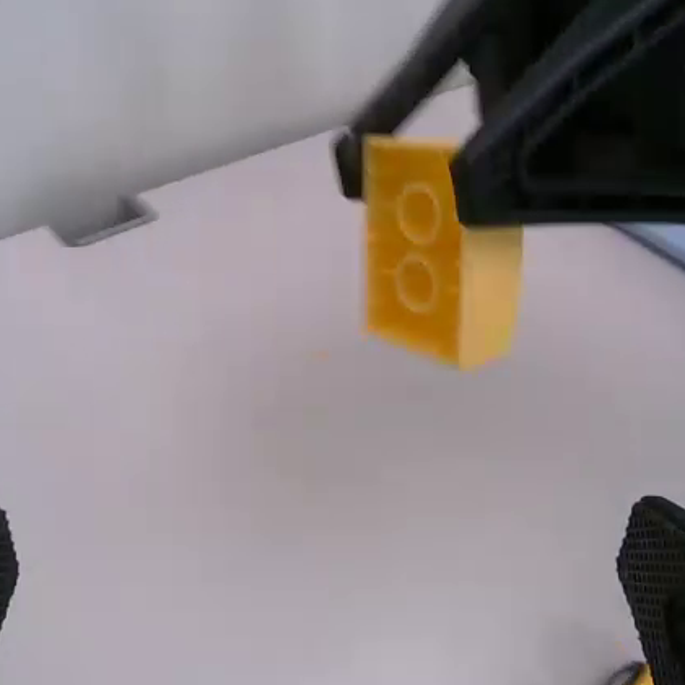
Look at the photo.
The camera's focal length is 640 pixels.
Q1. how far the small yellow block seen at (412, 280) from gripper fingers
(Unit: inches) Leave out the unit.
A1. 2.5

